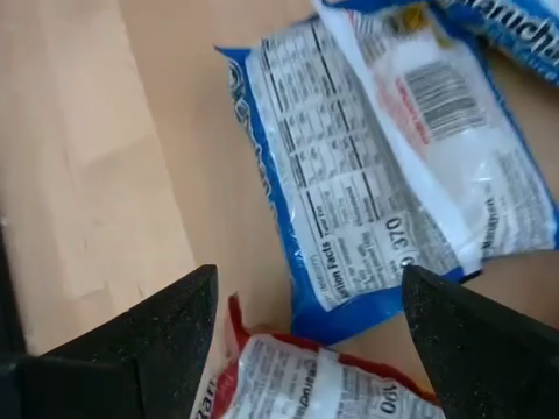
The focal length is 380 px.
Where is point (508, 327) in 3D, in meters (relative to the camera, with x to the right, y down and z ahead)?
(0.042, 0.022, 0.069)

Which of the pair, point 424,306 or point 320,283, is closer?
point 424,306

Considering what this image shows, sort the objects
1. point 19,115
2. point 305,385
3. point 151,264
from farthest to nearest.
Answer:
point 19,115 > point 151,264 > point 305,385

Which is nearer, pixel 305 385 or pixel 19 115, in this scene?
pixel 305 385

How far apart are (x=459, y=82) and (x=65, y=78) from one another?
202 millimetres

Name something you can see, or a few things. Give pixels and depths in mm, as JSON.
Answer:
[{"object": "red-edged packet", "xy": [304, 378], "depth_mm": 137}, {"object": "blue packet", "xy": [387, 199], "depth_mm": 143}]

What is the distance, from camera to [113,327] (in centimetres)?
6.7

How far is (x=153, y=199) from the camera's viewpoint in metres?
0.192

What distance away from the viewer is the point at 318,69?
152 millimetres

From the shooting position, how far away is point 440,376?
86 mm

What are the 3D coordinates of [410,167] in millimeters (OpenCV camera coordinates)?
(48, -16, 140)

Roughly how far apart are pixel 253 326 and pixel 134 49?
16.1 centimetres

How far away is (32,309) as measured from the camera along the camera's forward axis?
0.194 metres

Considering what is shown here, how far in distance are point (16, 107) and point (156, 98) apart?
8.7 centimetres

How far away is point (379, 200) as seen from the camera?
144 millimetres

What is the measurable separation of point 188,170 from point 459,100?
12.6 centimetres

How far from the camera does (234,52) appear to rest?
16.7 centimetres

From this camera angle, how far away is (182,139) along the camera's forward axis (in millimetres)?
194
